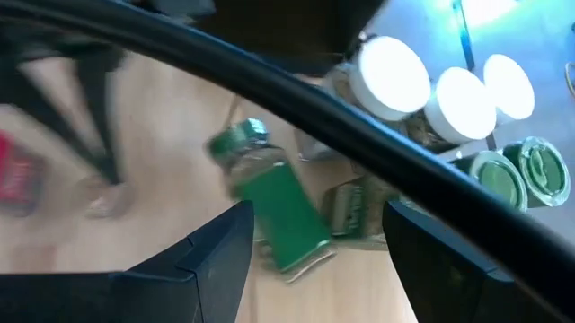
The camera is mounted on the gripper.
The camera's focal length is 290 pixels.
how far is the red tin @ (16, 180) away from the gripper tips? 11.4 inches.
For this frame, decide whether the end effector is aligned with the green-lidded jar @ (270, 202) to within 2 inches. Yep.
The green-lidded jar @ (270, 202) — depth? 7.2 inches.
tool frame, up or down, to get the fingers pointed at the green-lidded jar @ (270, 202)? Down.
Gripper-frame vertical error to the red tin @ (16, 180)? 1.9 inches down.
